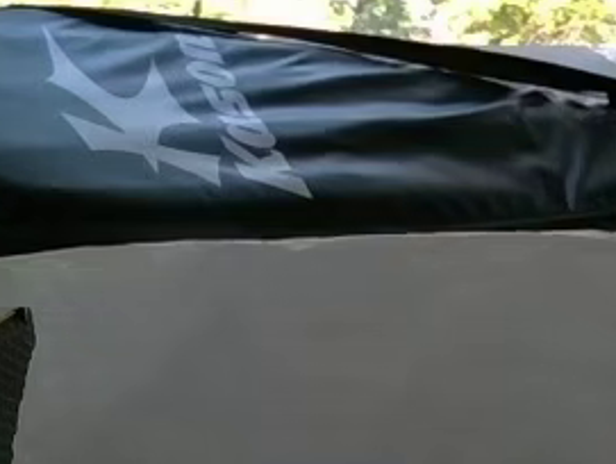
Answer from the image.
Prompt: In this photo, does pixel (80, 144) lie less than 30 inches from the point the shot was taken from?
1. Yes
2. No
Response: 1

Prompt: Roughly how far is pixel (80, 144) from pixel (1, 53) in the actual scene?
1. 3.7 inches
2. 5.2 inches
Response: 1

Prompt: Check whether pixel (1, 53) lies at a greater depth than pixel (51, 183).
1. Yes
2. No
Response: 1

